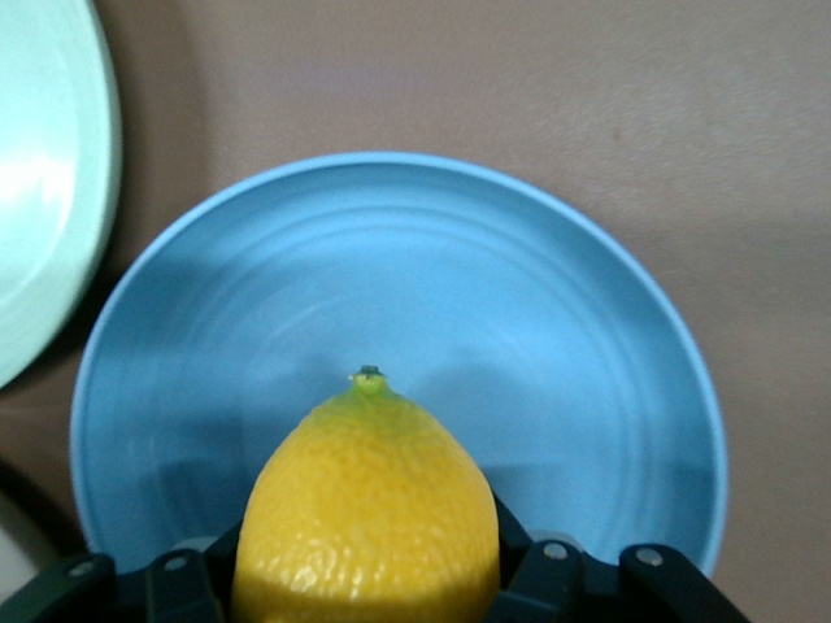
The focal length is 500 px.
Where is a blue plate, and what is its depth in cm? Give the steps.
Position in the image: (431, 269)
Endpoints: (84, 360), (703, 363)
Size in pixels = √((703 − 84)² + (363 − 360)²) = 619 px
True size ≈ 18.5 cm
Distance from the camera = focal length × true size / size in pixels = 500 × 18.5 / 619 = 14.9 cm
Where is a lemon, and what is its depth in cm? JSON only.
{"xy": [370, 518], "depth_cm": 9.6}
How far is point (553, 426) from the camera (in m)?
0.160
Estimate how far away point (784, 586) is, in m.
0.171
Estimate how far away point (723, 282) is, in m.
0.156
